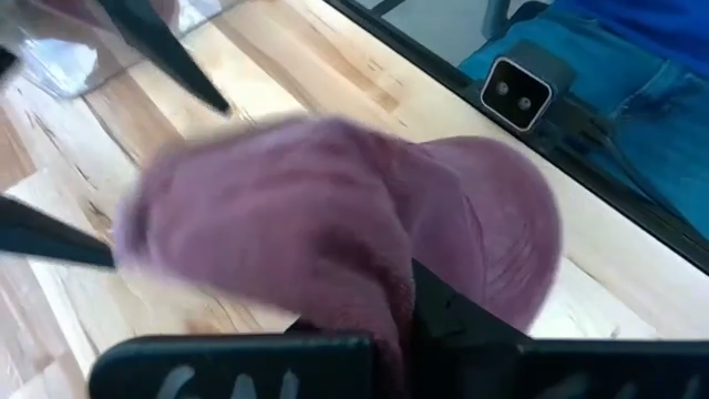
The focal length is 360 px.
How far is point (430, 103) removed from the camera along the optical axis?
28.5cm

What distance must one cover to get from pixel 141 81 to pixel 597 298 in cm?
38.8

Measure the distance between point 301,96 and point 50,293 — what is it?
224 mm

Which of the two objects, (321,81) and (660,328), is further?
(321,81)

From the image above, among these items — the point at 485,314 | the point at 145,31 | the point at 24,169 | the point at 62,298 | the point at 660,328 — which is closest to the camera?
the point at 485,314

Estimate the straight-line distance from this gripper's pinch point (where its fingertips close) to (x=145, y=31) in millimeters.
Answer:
121

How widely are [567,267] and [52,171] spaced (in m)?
0.380

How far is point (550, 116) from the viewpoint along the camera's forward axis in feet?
0.781

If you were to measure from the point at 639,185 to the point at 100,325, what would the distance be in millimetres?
363

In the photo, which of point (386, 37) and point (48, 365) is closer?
point (48, 365)

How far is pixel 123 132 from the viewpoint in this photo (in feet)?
0.953

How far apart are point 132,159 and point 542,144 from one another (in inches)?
12.21

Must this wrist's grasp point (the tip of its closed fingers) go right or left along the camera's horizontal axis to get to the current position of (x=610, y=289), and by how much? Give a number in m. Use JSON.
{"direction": "right", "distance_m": 0.144}

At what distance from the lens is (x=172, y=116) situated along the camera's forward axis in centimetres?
29.4

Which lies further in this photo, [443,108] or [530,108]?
[443,108]

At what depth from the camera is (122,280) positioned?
0.773 ft

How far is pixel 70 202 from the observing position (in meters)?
0.265

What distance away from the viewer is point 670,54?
0.446 meters

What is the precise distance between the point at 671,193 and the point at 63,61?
26.56 inches

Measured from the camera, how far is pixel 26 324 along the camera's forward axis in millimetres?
227

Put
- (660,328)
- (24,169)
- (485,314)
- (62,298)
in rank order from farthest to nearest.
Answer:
(24,169) > (62,298) > (660,328) > (485,314)

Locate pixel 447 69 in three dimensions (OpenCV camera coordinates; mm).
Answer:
(75, -111, 298)

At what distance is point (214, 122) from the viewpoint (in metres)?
0.289

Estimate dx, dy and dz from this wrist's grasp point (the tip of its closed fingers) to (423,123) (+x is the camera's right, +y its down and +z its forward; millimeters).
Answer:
(41, -80, 167)

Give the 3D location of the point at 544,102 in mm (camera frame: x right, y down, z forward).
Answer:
(119, -64, 227)

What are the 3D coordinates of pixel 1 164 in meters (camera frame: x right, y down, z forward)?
(-0.283, -0.030, 0.283)

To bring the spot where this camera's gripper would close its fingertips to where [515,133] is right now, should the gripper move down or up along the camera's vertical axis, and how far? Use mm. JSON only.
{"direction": "up", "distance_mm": 70}
